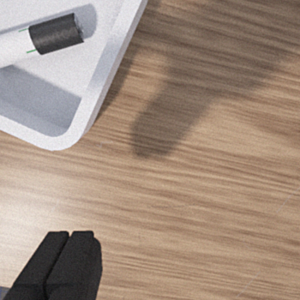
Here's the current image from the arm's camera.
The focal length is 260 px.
Length of the straight line joining the battery seen at 31,41 and point 3,279 (cm)?
15.5
Could you estimate how far the battery seen at 31,41 is from the camera (cm)?
12.6
What depth does the camera see point 210,189 at (cm)?
16.7
Report the depth value at point 278,230. I need it in cm.
17.6
Depth estimate for point 235,244, please. I need it in cm.
17.8
What's the z-distance of point 3,279 from the camera (cm)?
17.8
Distance, point 168,201 to point 235,244 (cm)?
5.6
How far away from the viewer does point 168,201 sit (cm)?
16.8
